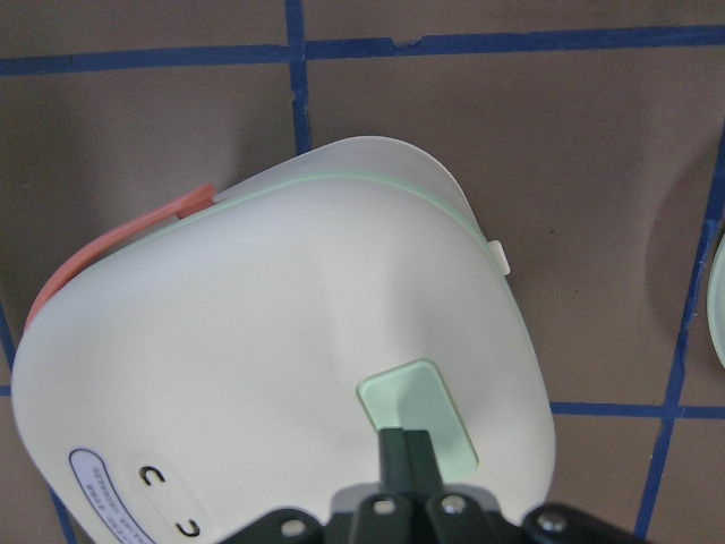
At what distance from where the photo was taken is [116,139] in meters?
0.326

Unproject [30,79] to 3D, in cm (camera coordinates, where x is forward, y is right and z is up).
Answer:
(31.7, -20.7, 11.5)

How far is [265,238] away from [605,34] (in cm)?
22.9

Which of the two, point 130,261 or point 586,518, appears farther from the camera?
point 130,261

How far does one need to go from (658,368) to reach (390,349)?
270mm

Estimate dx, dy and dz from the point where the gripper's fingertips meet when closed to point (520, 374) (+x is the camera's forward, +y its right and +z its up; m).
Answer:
(0.006, 0.037, 0.027)

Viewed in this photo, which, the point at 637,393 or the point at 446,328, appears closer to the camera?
the point at 446,328

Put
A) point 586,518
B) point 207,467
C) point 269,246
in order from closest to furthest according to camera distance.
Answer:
point 586,518 → point 269,246 → point 207,467

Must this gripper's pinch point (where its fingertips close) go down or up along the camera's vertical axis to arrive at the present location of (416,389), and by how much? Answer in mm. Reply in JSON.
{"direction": "up", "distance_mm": 24}

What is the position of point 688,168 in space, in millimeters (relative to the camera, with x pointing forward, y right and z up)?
(297, 182, 57)

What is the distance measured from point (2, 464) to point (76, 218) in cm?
25.4

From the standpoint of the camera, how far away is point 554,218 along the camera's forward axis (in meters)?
0.315

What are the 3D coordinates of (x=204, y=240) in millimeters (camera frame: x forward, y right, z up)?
(161, -51, 9)

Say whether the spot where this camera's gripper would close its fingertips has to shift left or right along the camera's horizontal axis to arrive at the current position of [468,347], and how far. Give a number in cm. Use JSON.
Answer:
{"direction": "right", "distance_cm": 1.9}

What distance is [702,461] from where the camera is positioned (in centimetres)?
36.9

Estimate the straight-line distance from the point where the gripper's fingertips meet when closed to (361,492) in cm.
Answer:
2.3

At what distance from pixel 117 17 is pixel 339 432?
0.895 feet

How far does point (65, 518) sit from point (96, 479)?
1.180 ft

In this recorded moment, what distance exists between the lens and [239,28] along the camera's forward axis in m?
0.294

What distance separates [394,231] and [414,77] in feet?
0.566

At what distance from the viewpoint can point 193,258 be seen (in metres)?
0.159

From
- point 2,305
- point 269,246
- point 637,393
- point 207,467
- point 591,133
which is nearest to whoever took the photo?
point 269,246

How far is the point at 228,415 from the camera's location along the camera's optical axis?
16.5cm

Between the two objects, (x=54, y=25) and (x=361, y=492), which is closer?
(x=361, y=492)

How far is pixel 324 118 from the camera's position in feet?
1.008

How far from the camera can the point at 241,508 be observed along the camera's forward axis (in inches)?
7.08

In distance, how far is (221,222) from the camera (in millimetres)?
164
